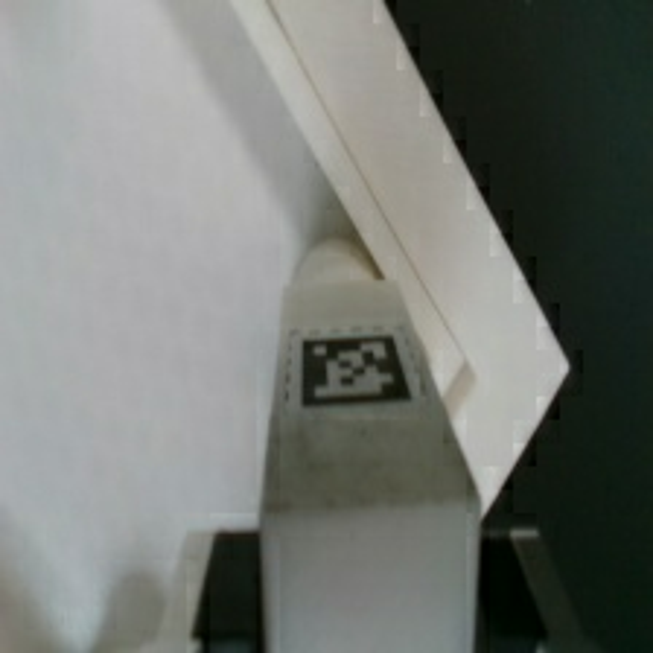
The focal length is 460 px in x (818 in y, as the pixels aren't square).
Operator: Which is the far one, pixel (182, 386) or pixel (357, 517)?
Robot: Pixel (182, 386).
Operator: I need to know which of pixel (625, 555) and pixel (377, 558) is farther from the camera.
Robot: Pixel (625, 555).
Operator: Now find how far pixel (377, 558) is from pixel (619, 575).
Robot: 16.0 cm.
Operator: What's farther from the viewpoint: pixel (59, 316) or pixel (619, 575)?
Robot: Pixel (619, 575).
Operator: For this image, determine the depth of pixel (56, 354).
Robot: 15.0 cm.
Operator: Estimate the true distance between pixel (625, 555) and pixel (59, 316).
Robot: 20.8 cm.
